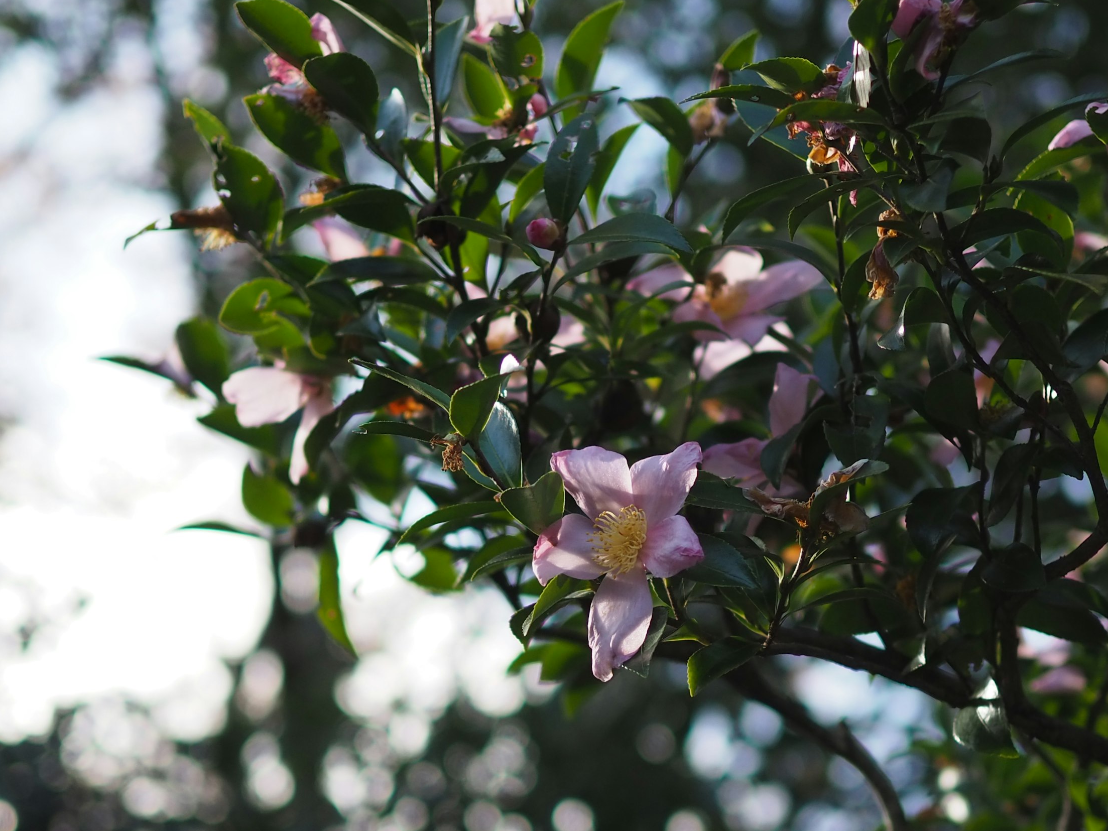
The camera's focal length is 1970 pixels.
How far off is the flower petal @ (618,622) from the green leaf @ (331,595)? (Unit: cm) 15.7 centimetres
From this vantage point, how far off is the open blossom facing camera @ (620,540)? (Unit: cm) Roughly 51.4 centimetres.
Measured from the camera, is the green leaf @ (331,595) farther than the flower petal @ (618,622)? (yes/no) yes
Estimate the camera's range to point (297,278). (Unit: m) Roughly 0.592 metres.
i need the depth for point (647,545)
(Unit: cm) 51.0 centimetres or so.
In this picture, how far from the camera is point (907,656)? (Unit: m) About 0.584 metres from the camera.
